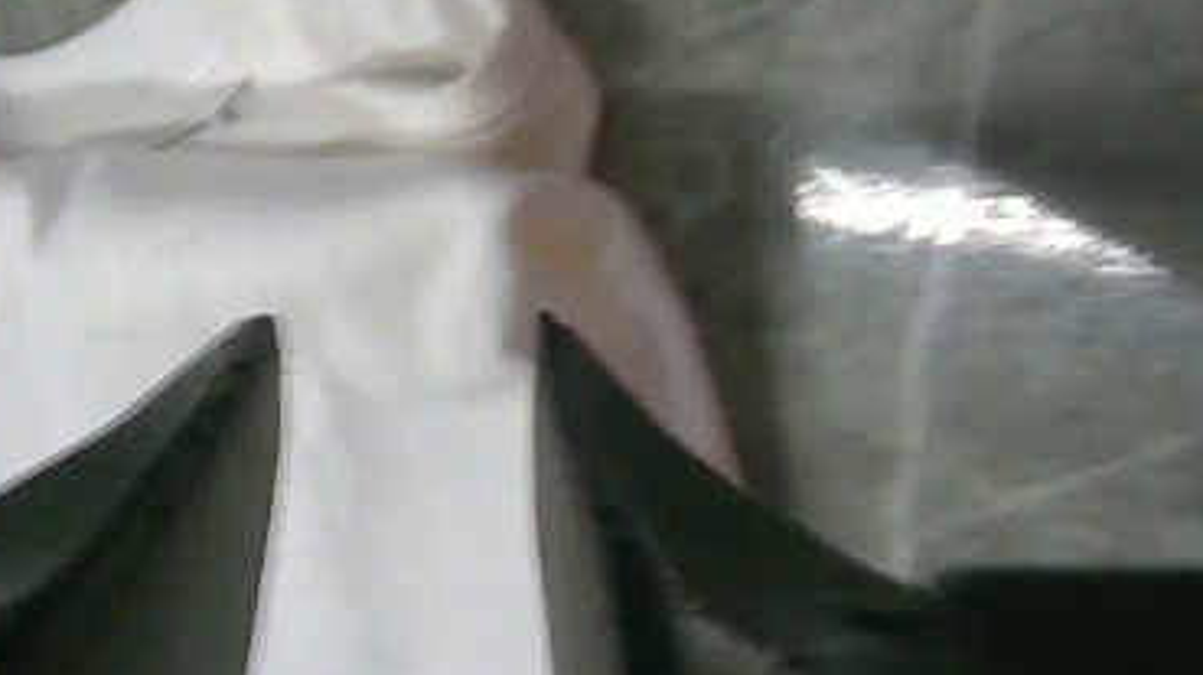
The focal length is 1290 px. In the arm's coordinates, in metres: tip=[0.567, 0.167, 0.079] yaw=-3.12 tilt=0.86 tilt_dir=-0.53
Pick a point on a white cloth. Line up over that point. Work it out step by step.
White cloth: at (288, 135)
Where the gripper would land: (563, 257)
Gap right in the image ≈ -0.077 m
Gap up in the image ≈ -0.012 m (measured in the arm's xy plane; from this camera angle, the point appears above the landing spot)
Image right, in the arm's axes = (cos(yaw), sin(yaw)) = (cos(-3.12), sin(-3.12)) = (-1.000, -0.022)
Image up, in the arm's axes = (-sin(yaw), cos(yaw)) = (0.022, -1.000)
Move = gap right × image right + gap up × image up = -0.077 × (-1.000, -0.022) + (-0.012) × (0.022, -1.000) = (0.077, 0.014) m
Goal = tip + move = (0.567, 0.167) + (0.077, 0.014) = (0.644, 0.181) m
Distance to move = √(0.077² + 0.014²) = 0.078 m
Lined up to begin with (within 0.02 m)? 0.078 ≥ 0.02, so no
